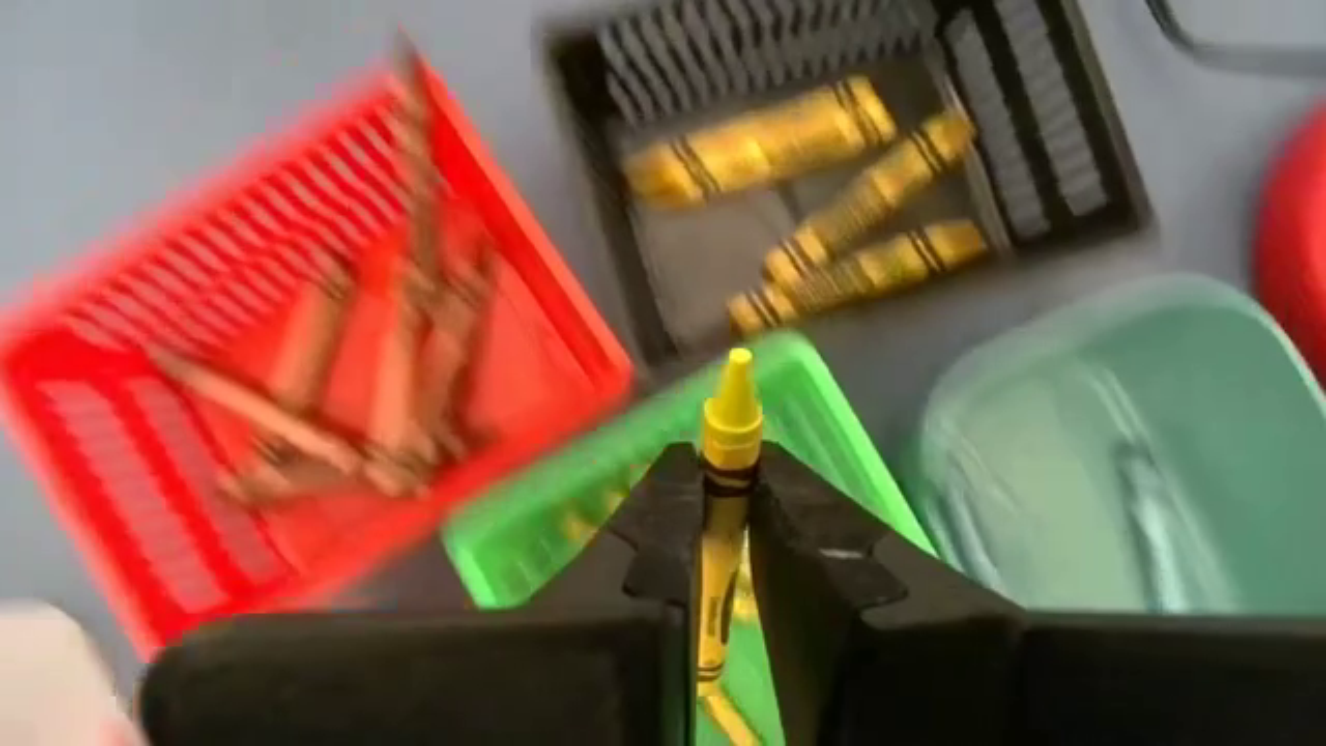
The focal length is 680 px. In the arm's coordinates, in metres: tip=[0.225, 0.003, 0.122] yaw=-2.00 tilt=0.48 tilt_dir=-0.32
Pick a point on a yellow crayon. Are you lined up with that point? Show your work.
Yellow crayon: at (726, 477)
Spot straight below the gripper: (708, 463)
Gap right in the image ≈ 0.000 m
Gap up in the image ≈ 0.001 m
Image right, in the arm's axes = (cos(yaw), sin(yaw)) = (cos(-2.00), sin(-2.00)) = (-0.416, -0.909)
Image up, in the arm's axes = (-sin(yaw), cos(yaw)) = (0.909, -0.416)
Move = gap right * image right + gap up * image up = 0.000 * (-0.416, -0.909) + 0.001 * (0.909, -0.416) = (0.001, 0.000) m
Target = tip + move = (0.225, 0.003) + (0.001, 0.000) = (0.226, 0.003) m
Distance to move = sqrt(0.001^2 + 0.000^2) = 0.001 m
Lined up (within 0.02 m)? 0.001 < 0.02, so yes
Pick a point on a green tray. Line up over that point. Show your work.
Green tray: at (514, 531)
Spot straight below the gripper: (708, 463)
Gap right in the image ≈ -0.057 m
Gap up in the image ≈ -0.019 m
Image right, in the arm's axes = (cos(yaw), sin(yaw)) = (cos(-2.00), sin(-2.00)) = (-0.416, -0.909)
Image up, in the arm's axes = (-sin(yaw), cos(yaw)) = (0.909, -0.416)
Move = gap right * image right + gap up * image up = -0.057 * (-0.416, -0.909) + (-0.019) * (0.909, -0.416) = (0.006, 0.060) m
Target = tip + move = (0.225, 0.003) + (0.006, 0.060) = (0.231, 0.063) m
Distance to move = sqrt(0.006^2 + 0.060^2) = 0.060 m
Lined up before the move (within 0.02 m)? 0.060 >= 0.02, so no
